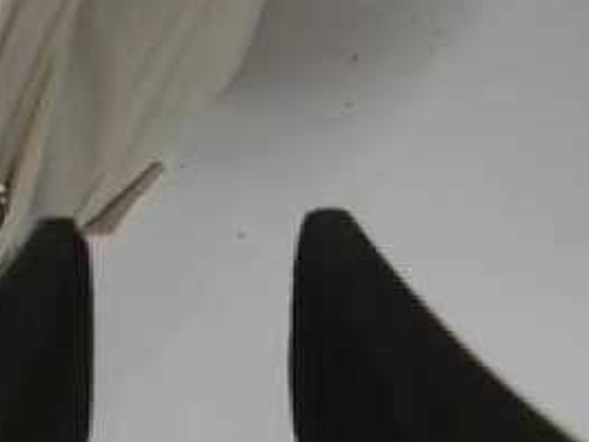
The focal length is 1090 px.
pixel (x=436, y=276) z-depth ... 31.1 cm.
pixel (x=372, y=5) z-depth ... 29.6 cm.
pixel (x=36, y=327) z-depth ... 9.3 cm.
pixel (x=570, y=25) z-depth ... 28.5 cm.
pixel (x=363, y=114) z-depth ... 30.5 cm.
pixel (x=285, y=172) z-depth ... 31.5 cm.
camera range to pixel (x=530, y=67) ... 29.0 cm.
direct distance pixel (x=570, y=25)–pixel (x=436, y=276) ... 7.7 cm.
